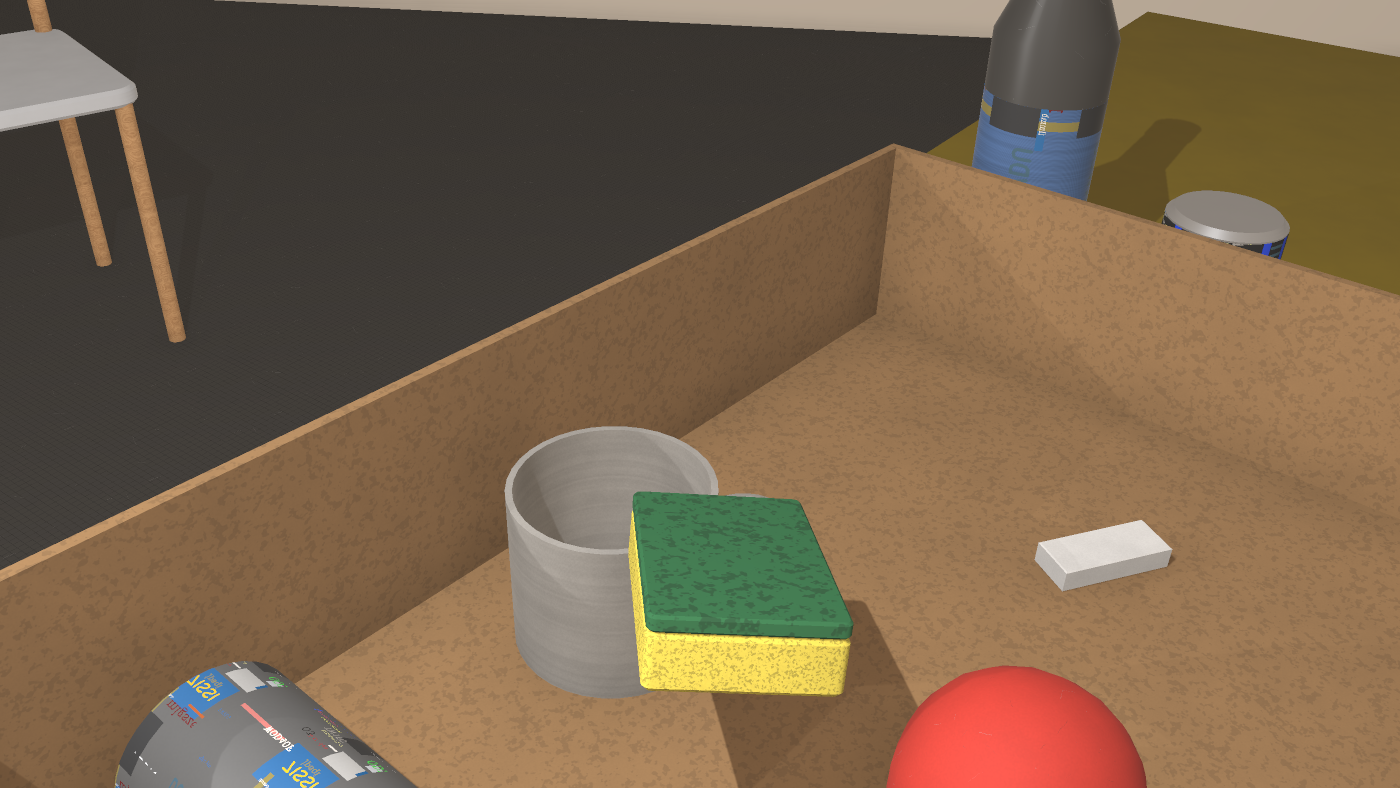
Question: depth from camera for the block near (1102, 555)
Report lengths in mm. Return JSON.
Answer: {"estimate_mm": 590}

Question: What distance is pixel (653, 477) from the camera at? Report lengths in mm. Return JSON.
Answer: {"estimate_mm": 561}

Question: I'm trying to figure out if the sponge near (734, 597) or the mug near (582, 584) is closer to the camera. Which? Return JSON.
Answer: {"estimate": "sponge"}

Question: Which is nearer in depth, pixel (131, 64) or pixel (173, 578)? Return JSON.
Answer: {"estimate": "pixel (173, 578)"}

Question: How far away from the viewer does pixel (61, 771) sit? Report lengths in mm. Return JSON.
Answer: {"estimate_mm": 446}

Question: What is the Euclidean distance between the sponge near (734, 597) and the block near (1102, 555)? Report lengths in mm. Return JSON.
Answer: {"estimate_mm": 270}

